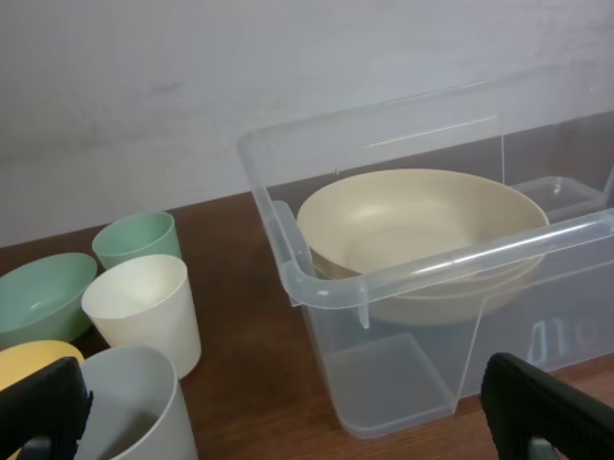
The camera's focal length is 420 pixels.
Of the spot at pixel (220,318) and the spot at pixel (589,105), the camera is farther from the spot at pixel (589,105).
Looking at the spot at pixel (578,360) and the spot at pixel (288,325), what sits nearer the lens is the spot at pixel (578,360).
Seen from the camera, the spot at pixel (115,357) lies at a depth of 24.2 cm.
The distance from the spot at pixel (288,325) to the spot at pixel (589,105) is 39.5 cm.
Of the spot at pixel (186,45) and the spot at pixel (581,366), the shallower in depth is the spot at pixel (581,366).
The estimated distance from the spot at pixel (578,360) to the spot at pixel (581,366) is 0.4 cm.
